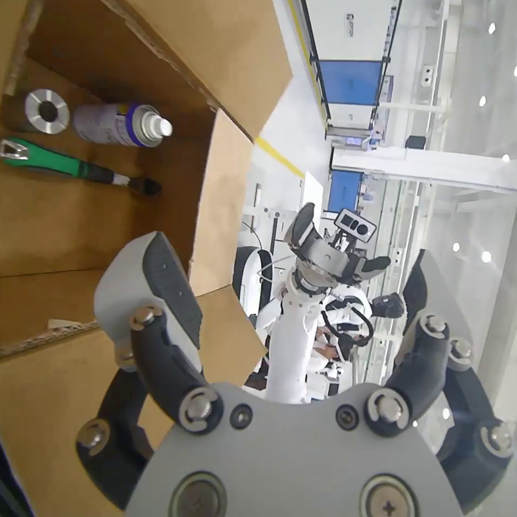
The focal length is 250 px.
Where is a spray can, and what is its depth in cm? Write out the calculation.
Pixel: (117, 123)
Opposite edges: (120, 144), (123, 105)
Size in pixels = sqrt((123 - 120)^2 + (144 - 105)^2) = 39 px
Actual size: about 4.1 cm
Distance from the camera = focal length * actual size / size in pixels = 250 * 4.1 / 39 = 26.3 cm
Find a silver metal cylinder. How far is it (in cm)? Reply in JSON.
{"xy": [46, 110], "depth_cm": 21.4}
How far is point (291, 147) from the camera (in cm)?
352.1
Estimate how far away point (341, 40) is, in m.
3.092
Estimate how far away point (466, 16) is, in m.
4.810
